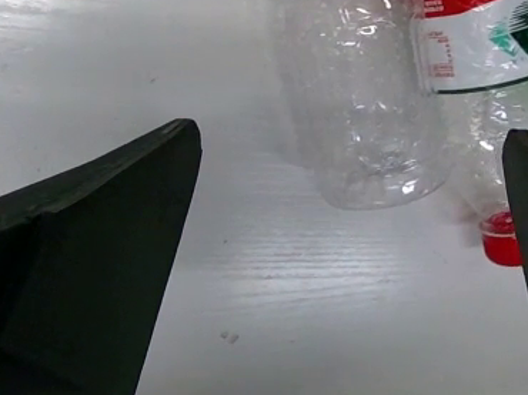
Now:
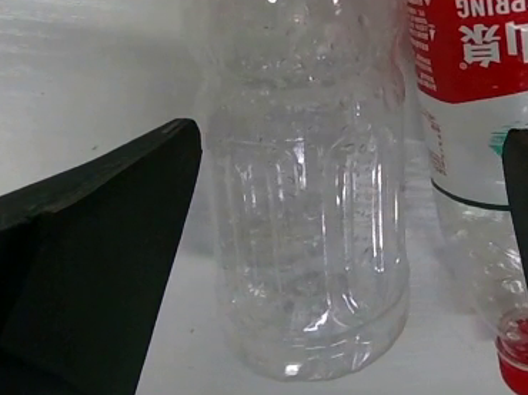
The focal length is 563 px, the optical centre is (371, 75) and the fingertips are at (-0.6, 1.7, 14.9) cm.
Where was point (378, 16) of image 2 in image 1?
out of view
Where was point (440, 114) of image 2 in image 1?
[447, 27]
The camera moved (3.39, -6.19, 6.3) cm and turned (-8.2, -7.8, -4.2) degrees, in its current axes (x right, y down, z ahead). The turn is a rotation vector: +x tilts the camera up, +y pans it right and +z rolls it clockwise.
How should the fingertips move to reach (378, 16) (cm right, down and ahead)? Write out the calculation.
In image 1: out of view, so can't triangulate
Depth by eye ≈ 19.8 cm
Right of the camera = (x − centre x) × depth / focal length = (378 − 371) × 19.8 / 563 = 0.2 cm
Down from the camera = (y − centre y) × depth / focal length = (16 − 75) × 19.8 / 563 = -2.1 cm
Offset = (right, down, depth) − fingertips = (0.2, -2.1, 19.8) − (-0.6, 1.7, 14.9) = (0.8, -3.8, 4.9) cm
Between the fingers? no
